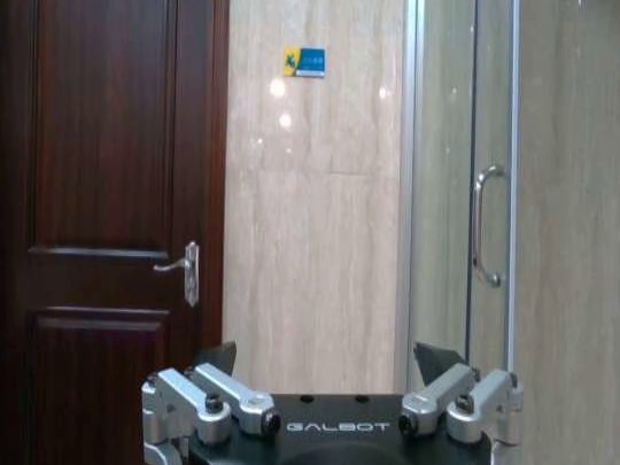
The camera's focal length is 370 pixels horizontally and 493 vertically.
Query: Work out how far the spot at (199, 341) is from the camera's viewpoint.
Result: approximately 104.8 centimetres
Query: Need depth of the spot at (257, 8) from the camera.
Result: approximately 105.7 centimetres
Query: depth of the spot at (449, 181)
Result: approximately 107.6 centimetres
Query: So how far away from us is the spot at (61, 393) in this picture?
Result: approximately 112.8 centimetres
